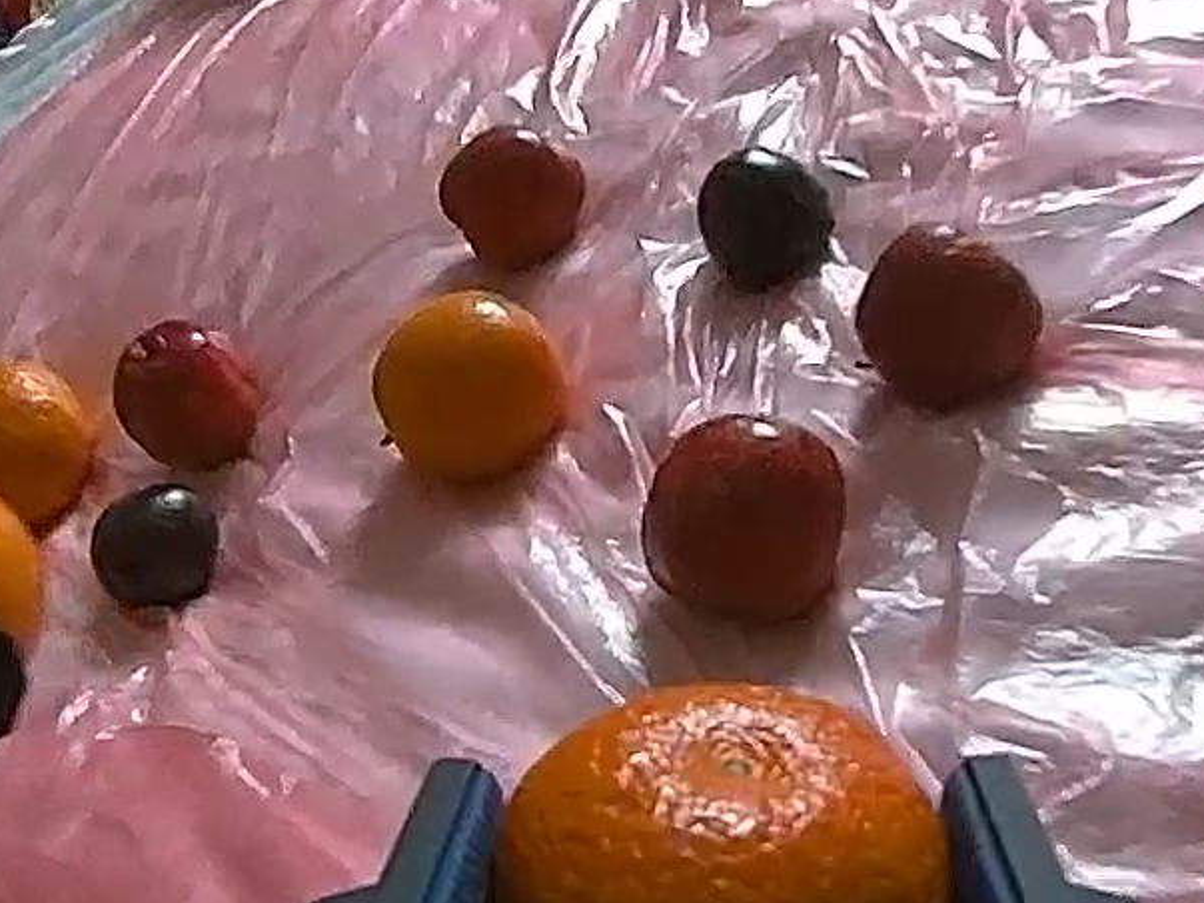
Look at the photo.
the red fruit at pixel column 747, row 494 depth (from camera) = 192mm
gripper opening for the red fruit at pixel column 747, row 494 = 32mm
